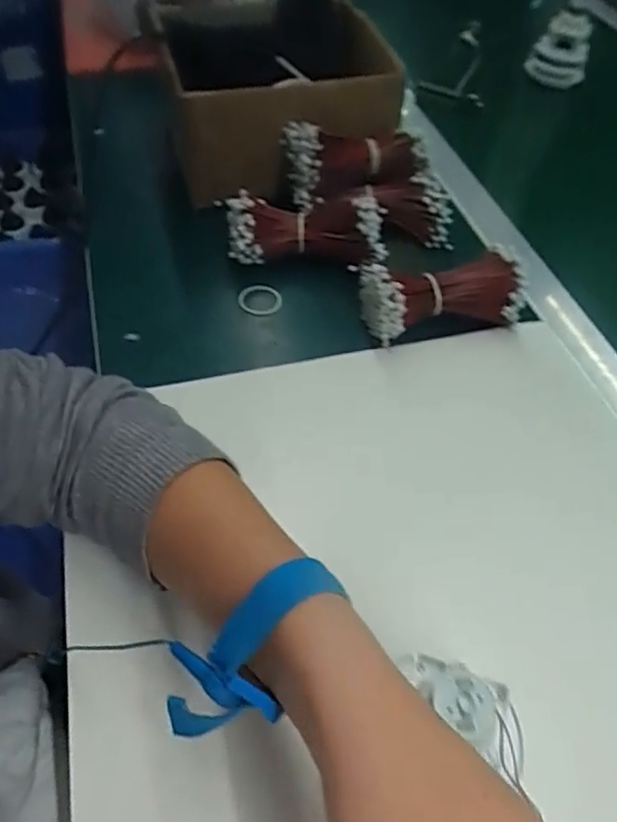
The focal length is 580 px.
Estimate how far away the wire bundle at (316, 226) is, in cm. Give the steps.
Opposite edges: (227, 230), (382, 226)
Real size ≈ 13.3 cm
Size in the image = √((382 - 227)² + (230 - 226)²) = 155 px
Depth = focal length · real size / size in the image = 580 · 13.3 / 155 = 49.8 cm
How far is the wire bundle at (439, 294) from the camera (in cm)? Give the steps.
Opposite edges: (360, 306), (522, 290)
Real size ≈ 12.8 cm
Size in the image = √((522 - 360)² + (306 - 290)²) = 163 px
Depth = focal length · real size / size in the image = 580 · 12.8 / 163 = 45.5 cm
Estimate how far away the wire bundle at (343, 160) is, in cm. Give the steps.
Opposite edges: (283, 158), (422, 158)
Real size ≈ 12.4 cm
Size in the image = 422 - 283 = 139 px
Depth = focal length · real size / size in the image = 580 · 12.4 / 139 = 51.7 cm
